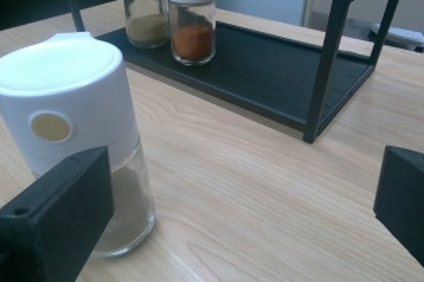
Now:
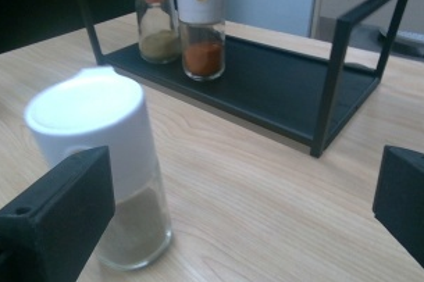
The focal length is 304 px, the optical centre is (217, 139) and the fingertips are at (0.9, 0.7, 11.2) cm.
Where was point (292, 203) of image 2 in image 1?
[284, 189]
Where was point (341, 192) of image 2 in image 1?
[335, 178]
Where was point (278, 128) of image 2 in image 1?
[271, 113]
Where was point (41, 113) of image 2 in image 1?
[2, 75]
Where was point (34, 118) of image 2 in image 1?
out of view
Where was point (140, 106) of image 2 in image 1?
[117, 69]
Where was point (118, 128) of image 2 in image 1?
[92, 90]
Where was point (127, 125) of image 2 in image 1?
[102, 87]
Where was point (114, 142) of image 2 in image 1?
[86, 107]
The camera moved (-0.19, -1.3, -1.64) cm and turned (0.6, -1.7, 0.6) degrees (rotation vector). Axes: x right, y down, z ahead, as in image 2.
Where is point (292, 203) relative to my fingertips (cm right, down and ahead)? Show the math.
Same point in image 1: (284, 189)
Lens distortion: small
Corrected for the turn = (284, 189) rotated by (-0.6, 1.7, -0.6) degrees = (294, 192)
Disparity in y = 192 − 203 = -11 px
Pixels from centre = 192 − 139 = 53 px
Depth = (focal length × move down − pixels from centre × move ahead) / disparity = (304 × (-1.3) − 53 × (-1.64)) / (-11) = (-395.2 − (-86.92)) / (-11) = -308.28 / (-11) = 28.0 cm
Right of the camera = (x − centre x) × depth / focal length = (292 − 217) × 28.0 / 304 = 6.9 cm
Down from the camera = (y − centre y) × depth / focal length = (203 − 139) × 28.0 / 304 = 5.9 cm
Offset = (right, down, depth) − fingertips = (6.9, 5.9, 28.0) − (0.9, 0.7, 11.2) = (6.0, 5.2, 16.8) cm
Between the fingers? no
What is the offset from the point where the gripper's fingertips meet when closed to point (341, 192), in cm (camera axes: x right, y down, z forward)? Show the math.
Same point in image 1: (335, 178)
Lens distortion: small
Corrected for the turn = (335, 178) rotated by (-0.6, 1.7, -0.6) degrees = (346, 180)
Disparity in y = 180 − 192 = -12 px
Pixels from centre = 180 − 139 = 41 px
Depth = (focal length × move down − pixels from centre × move ahead) / disparity = (304 × (-1.3) − 41 × (-1.64)) / (-12) = (-395.2 − (-67.24)) / (-12) = -327.96 / (-12) = 27.3 cm
Right of the camera = (x − centre x) × depth / focal length = (341 − 217) × 27.3 / 304 = 11.1 cm
Down from the camera = (y − centre y) × depth / focal length = (192 − 139) × 27.3 / 304 = 4.8 cm
Offset = (right, down, depth) − fingertips = (11.1, 4.8, 27.3) − (0.9, 0.7, 11.2) = (10.2, 4.1, 16.1) cm
Between the fingers? no
